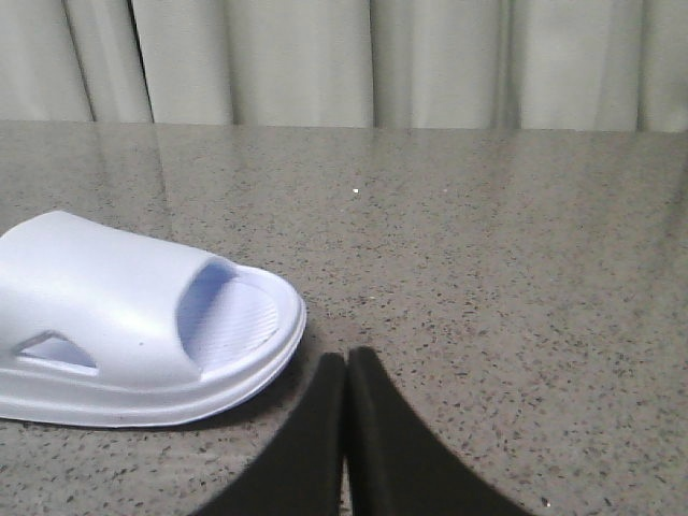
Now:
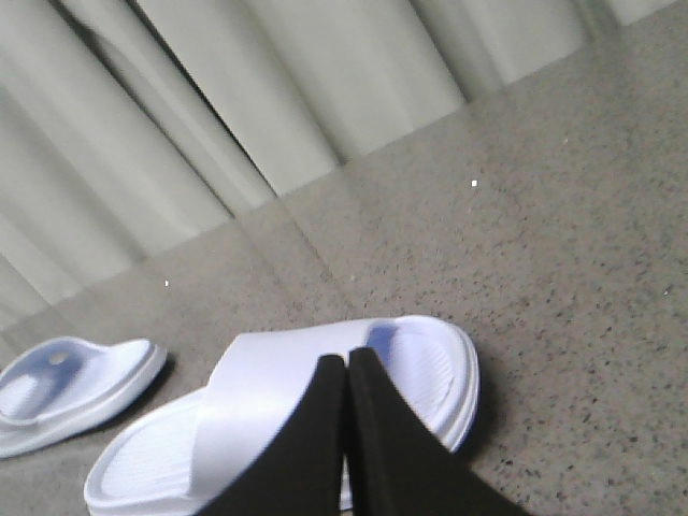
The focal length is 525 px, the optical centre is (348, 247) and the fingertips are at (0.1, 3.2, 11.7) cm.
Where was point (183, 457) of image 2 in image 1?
out of view
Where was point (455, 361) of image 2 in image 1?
[283, 318]
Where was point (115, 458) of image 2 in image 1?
out of view
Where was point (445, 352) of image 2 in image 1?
[276, 310]
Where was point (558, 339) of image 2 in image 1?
[379, 339]
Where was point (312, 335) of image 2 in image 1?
[142, 246]
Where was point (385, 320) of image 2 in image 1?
[227, 262]
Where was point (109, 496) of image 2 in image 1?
out of view
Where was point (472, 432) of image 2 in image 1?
[265, 391]
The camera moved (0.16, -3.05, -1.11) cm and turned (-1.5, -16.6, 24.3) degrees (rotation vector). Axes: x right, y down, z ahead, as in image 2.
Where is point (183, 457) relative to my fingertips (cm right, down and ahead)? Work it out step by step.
In image 1: out of view, so can't triangulate
Depth ≈ 28.9 cm
Right of the camera = (x - centre x) * depth / focal length = (183 - 348) * 28.9 / 525 = -9.1 cm
Down from the camera = (y - centre y) * depth / focal length = (457 - 247) * 28.9 / 525 = 11.6 cm
From the fingertips = (right, down, depth) - fingertips = (-9.1, 11.6, 28.9) - (0.1, 3.2, 11.7) = (-9.2, 8.4, 17.2) cm
If I closed now, would that point be between the fingertips? no
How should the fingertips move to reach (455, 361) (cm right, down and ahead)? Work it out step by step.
In image 1: (283, 318)
Lens distortion: small
Corrected for the turn = (283, 318) rotated by (1.5, 16.6, -24.3) degrees = (464, 294)
Parallax in y = 294 - 361 = -67 px
Pixels from centre = 294 - 247 = 47 px
Depth = (focal length * move down - pixels from centre * move ahead) / parallax = (525 * (-3.05) - 47 * (-1.11)) / (-67) = (-1601.25 - (-52.17)) / (-67) = -1549.08 / (-67) = 23.1 cm
Right of the camera = (x - centre x) * depth / focal length = (455 - 348) * 23.1 / 525 = 4.7 cm
Down from the camera = (y - centre y) * depth / focal length = (361 - 247) * 23.1 / 525 = 5.0 cm
From the fingertips = (right, down, depth) - fingertips = (4.7, 5.0, 23.1) - (0.1, 3.2, 11.7) = (4.6, 1.8, 11.4) cm
If I closed now, would that point be between the fingertips? no
